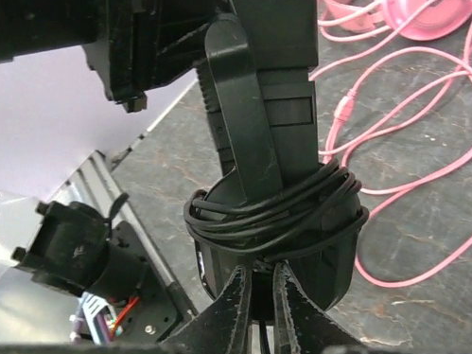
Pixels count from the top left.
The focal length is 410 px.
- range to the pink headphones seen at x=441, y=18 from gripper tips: 38.7 centimetres
